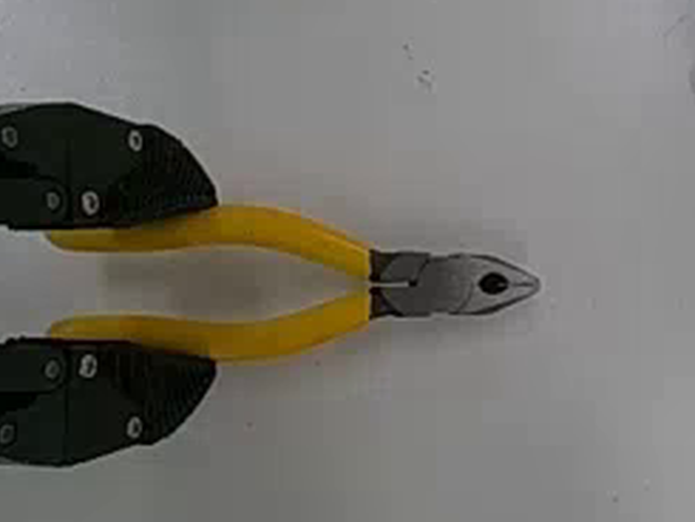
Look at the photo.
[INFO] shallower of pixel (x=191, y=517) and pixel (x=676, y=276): Pixel (x=191, y=517).
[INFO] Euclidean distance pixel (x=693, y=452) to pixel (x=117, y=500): 230 millimeters.
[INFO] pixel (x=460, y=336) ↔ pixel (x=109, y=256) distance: 129 millimeters.
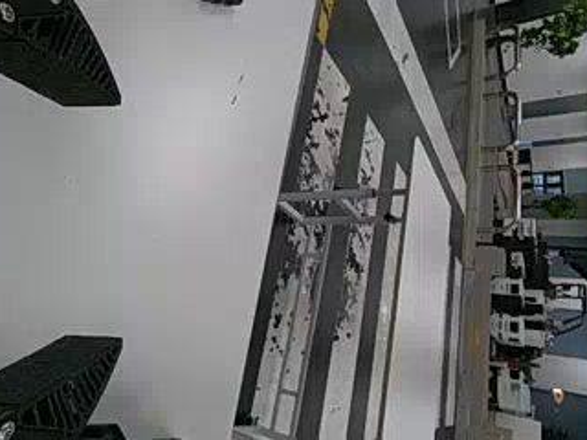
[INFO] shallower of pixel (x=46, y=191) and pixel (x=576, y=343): Pixel (x=46, y=191).
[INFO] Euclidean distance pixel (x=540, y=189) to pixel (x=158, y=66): 11937 millimeters.
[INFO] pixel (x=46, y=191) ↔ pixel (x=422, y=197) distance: 1248 millimeters.
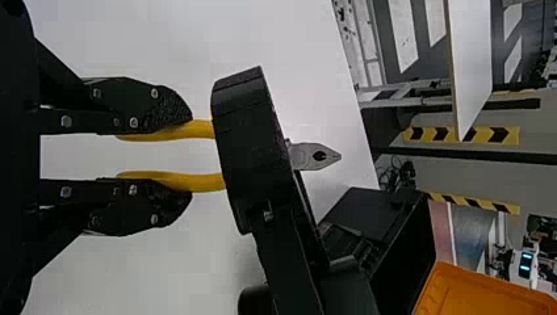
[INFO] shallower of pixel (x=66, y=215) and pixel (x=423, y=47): Pixel (x=66, y=215).
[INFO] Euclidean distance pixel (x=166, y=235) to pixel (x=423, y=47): 3007 millimeters.
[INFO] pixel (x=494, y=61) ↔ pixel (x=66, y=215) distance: 6240 millimeters.
